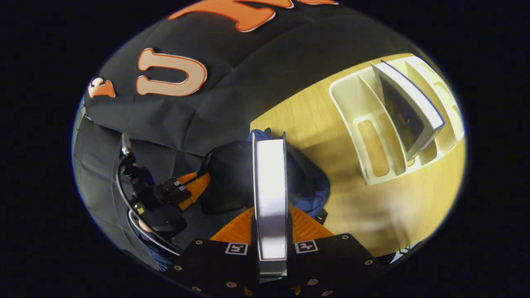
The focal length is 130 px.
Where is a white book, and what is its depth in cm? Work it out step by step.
Location: (270, 182)
Edges: (254, 206), (288, 205)
Size in pixels = sqrt((288 - 254)^2 + (206 - 205)^2) = 34 px
True size ≈ 3.3 cm
Distance = focal length * true size / size in pixels = 130 * 3.3 / 34 = 12.6 cm
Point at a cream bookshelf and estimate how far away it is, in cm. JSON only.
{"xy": [372, 165], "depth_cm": 29.8}
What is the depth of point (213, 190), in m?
0.339
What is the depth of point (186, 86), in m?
0.393
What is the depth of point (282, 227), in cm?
11.2
